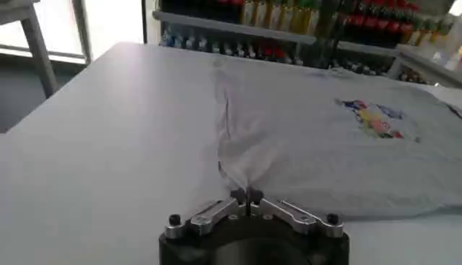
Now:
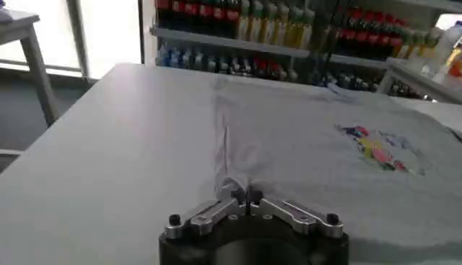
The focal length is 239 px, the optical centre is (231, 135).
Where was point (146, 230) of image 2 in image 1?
[140, 201]
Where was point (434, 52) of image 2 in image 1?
[446, 39]
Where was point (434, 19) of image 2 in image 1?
[448, 5]
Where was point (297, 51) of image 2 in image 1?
[303, 37]
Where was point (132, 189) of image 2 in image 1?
[128, 161]
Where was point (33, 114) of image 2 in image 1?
[37, 100]
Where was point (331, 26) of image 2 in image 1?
[339, 12]
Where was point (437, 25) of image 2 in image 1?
[451, 11]
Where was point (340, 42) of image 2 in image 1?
[348, 29]
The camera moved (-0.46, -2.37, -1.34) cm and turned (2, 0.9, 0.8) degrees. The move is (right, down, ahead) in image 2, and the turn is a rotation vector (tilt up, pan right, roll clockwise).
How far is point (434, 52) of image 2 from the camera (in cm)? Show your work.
Same point in image 1: (446, 39)
Lens distortion: small
With the camera's turn undone = (446, 39) rotated by (-2, -0.9, -0.8) degrees = (435, 47)
Parallax in y = 47 - 52 = -5 px, too small to triangulate
Estimated depth ≈ 107.2 cm
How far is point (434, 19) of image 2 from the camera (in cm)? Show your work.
Same point in image 1: (448, 5)
Lens distortion: small
With the camera's turn undone = (448, 5) rotated by (-2, -0.9, -0.8) degrees = (436, 14)
Parallax in y = 14 - 19 = -5 px, too small to triangulate
Estimated depth ≈ 166.6 cm
